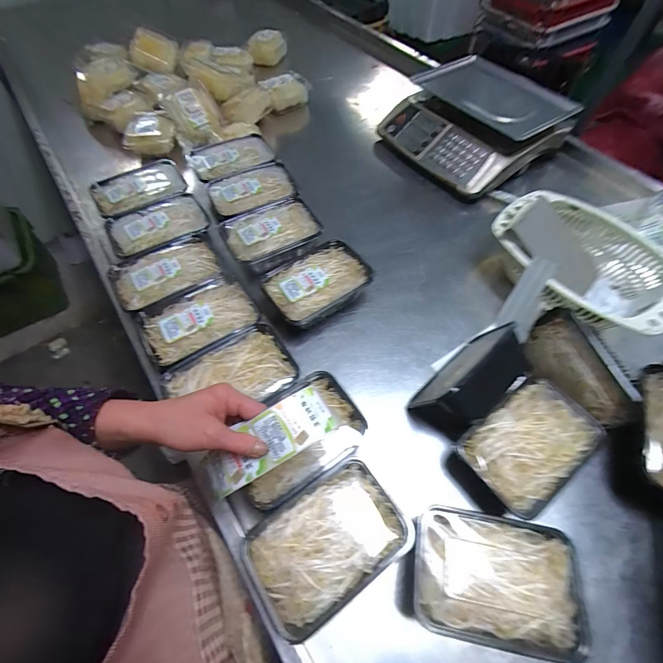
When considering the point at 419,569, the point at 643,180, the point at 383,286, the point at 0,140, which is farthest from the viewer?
the point at 0,140

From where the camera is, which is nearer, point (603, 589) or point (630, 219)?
point (603, 589)

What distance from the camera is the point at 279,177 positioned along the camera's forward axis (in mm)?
737

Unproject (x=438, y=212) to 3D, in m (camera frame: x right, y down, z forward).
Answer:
(0.241, -0.267, 0.784)

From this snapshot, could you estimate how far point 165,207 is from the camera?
685mm

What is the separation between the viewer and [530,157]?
0.790 m

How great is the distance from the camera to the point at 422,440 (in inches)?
20.86

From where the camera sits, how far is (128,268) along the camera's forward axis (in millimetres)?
606

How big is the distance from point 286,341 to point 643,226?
2.453 feet

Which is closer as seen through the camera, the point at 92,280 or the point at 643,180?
the point at 643,180

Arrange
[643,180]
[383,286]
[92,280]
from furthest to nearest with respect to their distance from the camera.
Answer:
[92,280] > [643,180] > [383,286]

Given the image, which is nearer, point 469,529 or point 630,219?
point 469,529

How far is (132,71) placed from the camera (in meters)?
0.935

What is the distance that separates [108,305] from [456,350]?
62.10 inches

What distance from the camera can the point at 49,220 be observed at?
4.882ft

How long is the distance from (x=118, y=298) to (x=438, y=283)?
0.570m

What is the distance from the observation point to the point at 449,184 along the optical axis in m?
0.791

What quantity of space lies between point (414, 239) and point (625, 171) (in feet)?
1.805

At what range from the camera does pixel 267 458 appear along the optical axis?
35.3 centimetres

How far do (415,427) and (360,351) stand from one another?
0.508 feet

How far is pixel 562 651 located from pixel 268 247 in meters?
0.665

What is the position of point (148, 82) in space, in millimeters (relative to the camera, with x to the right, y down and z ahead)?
(-481, -653, 918)

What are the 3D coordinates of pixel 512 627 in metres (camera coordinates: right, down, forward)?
(0.190, 0.309, 0.365)
